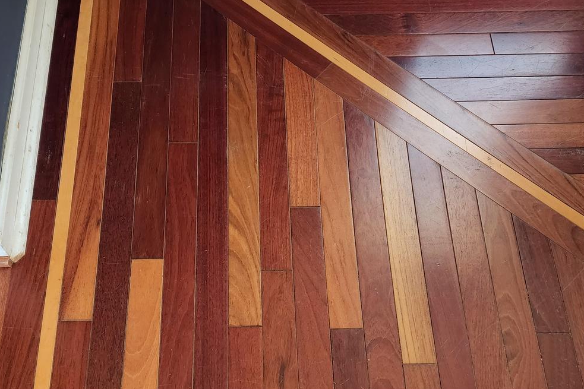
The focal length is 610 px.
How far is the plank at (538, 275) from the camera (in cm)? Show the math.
Endpoints: (528, 225), (551, 333)
Real size ≈ 19.8 cm
Apparent size = √((551 - 528)² + (333 - 225)²) = 110 px
Depth = focal length · real size / apparent size = 610 · 19.8 / 110 = 109.8 cm
